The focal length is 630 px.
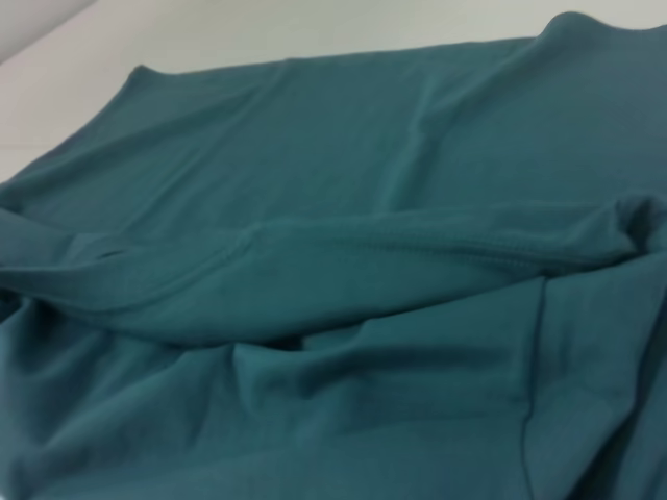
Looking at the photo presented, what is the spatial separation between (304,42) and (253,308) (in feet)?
1.237

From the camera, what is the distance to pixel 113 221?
441mm

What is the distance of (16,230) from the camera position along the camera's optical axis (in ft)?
1.537

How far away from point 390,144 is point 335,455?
22.9 cm

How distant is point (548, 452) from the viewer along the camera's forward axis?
0.701 ft

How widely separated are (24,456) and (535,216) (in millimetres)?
246

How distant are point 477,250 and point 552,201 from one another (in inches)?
3.44

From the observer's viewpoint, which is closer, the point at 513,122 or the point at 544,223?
the point at 544,223

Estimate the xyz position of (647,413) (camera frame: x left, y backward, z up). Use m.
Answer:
(-0.105, -0.216, -0.055)

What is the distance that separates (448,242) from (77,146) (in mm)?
424

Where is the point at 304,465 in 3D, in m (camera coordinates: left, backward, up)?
(0.013, -0.243, -0.081)

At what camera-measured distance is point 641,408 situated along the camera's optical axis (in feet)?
0.716

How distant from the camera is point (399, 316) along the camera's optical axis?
271 millimetres

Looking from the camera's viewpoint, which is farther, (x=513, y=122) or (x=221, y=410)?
(x=513, y=122)

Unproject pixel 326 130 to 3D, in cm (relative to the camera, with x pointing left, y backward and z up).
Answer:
(0.9, -45.5, 8.8)

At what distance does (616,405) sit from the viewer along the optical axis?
0.220m

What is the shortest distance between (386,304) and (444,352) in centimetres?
3.8

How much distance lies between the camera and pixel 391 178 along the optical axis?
38.1 cm

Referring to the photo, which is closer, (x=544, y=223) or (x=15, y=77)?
(x=544, y=223)

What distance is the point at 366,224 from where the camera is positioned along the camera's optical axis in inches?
11.11

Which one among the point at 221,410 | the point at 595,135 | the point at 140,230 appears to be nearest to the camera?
the point at 221,410

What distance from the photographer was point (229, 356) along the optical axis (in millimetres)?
300

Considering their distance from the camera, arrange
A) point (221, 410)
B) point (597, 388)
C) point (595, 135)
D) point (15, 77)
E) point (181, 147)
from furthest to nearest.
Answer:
point (15, 77), point (181, 147), point (595, 135), point (221, 410), point (597, 388)
